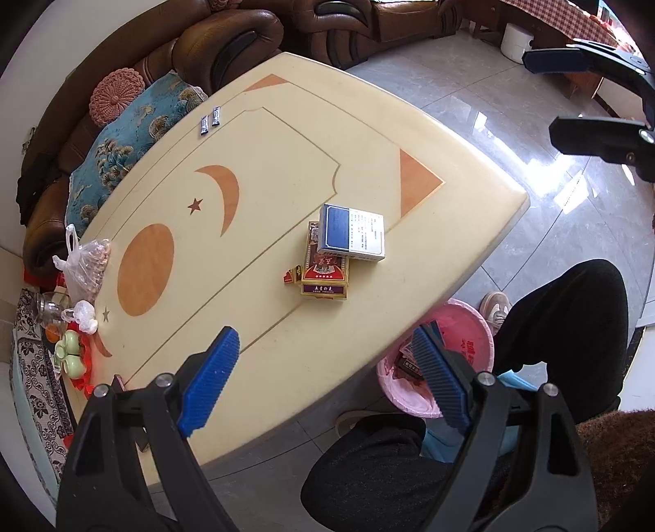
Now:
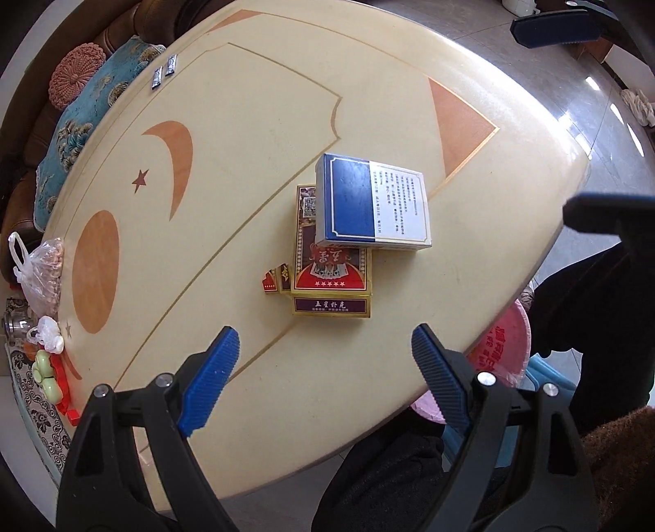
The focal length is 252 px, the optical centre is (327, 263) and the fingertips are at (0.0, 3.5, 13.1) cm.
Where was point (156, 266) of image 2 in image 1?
[206, 266]
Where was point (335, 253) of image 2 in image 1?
[328, 260]
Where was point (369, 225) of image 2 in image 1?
[346, 244]
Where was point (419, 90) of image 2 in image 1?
[391, 158]
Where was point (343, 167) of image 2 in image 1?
[334, 212]
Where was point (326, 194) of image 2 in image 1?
[323, 226]
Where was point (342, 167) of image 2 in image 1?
[333, 211]
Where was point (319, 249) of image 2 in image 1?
[319, 257]
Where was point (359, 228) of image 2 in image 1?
[340, 244]
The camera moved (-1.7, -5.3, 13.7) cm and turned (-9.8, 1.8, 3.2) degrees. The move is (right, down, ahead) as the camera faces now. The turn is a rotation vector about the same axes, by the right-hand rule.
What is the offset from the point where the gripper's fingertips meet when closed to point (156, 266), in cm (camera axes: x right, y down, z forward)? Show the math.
Match in image 1: (206, 266)
Lens distortion: too large to triangulate
Depth by eye ≈ 24.5 cm
Right of the camera ≈ -19.9 cm
Down from the camera ≈ 0.4 cm
Offset = (right, down, depth) − fingertips = (-19.9, 0.4, 24.5) − (0.0, 3.5, 13.1) = (-19.9, -3.1, 11.4) cm
If I closed now, would that point be between the fingertips? no
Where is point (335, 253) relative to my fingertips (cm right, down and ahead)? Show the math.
Match in image 1: (328, 260)
Lens distortion: small
With the camera's turn undone = (328, 260) rotated by (9.8, -1.8, -3.2) degrees = (319, 217)
Parallax in y = 217 − 253 = -36 px
Pixels from centre = 217 − 263 = -46 px
Depth = (focal length × move down − pixels from centre × move ahead) / parallax = (252 × (-5.3) − (-46) × 13.7) / (-36) = (-1335.6 − (-630.2)) / (-36) = -705.4 / (-36) = 19.6 cm
Right of the camera = (x − centre x) × depth / focal length = (335 − 327) × 19.6 / 252 = 0.6 cm
Down from the camera = (y − centre y) × depth / focal length = (253 − 263) × 19.6 / 252 = -0.8 cm
Offset = (right, down, depth) − fingertips = (0.6, -0.8, 19.6) − (0.0, 3.5, 13.1) = (0.6, -4.3, 6.5) cm
If I closed now, would that point be between the fingertips? no
